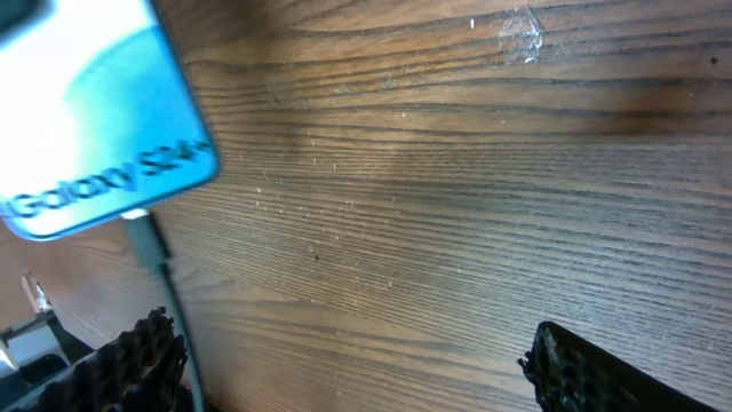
Question: Would the jaws have to travel up or down in the wrist-cam image to be aimed directly at the phone?
Answer: Up

Question: In this picture, the phone is left of the gripper or right?
Answer: Left

Question: Give the along-axis distance from the fingertip plane to the phone. Round it.
Answer: 5 cm

